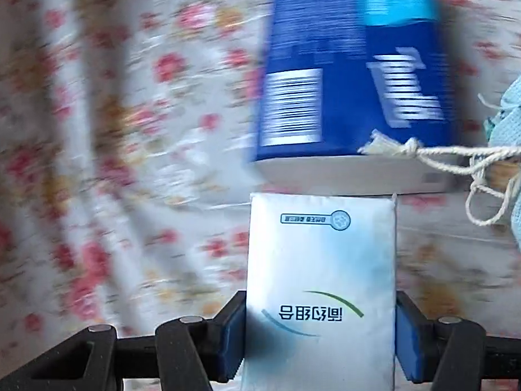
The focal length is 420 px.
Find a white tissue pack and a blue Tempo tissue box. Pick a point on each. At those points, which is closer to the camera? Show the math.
White tissue pack: pixel (321, 257), depth ~ 12.5 cm
Blue Tempo tissue box: pixel (355, 58), depth ~ 18.6 cm
Comparison: 12.5 < 18.6
Closer: white tissue pack
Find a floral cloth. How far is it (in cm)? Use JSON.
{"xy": [68, 10], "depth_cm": 23.3}
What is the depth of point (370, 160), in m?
0.181
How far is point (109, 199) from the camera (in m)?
0.237
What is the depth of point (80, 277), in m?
0.226
